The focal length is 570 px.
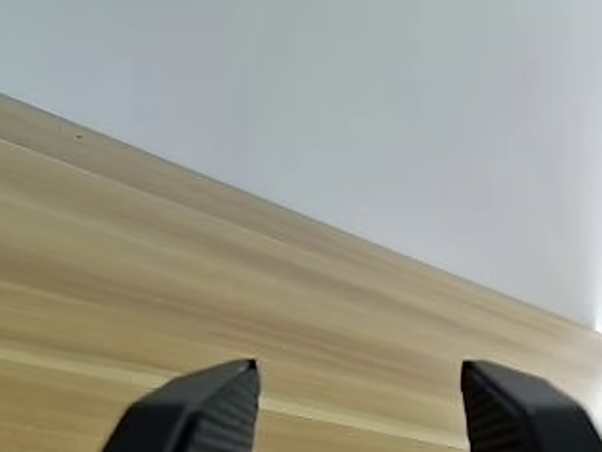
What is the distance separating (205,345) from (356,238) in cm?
40.1

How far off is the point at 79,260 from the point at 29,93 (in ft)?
0.963

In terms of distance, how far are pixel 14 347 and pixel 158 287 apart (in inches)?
4.38

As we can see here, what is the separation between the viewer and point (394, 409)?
1.061 ft

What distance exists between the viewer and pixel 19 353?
23.7 centimetres

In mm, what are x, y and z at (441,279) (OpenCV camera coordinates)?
(174, 66, 692)

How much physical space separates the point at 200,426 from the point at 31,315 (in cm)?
22.3

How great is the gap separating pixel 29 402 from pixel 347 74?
484mm

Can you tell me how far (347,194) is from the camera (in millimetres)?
664

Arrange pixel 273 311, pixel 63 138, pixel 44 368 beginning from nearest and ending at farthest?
1. pixel 44 368
2. pixel 273 311
3. pixel 63 138

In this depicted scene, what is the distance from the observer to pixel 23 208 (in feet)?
1.217

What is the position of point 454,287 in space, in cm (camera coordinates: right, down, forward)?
(19.1, 7.5, 69.0)

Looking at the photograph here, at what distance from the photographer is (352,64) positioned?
2.015 feet

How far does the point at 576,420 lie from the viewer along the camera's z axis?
0.066 metres

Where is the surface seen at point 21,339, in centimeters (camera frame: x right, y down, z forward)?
(-11.6, 4.9, 24.6)

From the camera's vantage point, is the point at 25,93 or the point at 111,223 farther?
the point at 25,93

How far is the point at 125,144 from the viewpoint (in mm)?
596

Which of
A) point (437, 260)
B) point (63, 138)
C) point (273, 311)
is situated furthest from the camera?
point (437, 260)

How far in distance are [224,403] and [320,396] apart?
235 millimetres

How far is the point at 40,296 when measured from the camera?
0.932 feet

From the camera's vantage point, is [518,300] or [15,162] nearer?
[15,162]

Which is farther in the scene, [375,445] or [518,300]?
[518,300]

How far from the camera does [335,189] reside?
0.659 metres
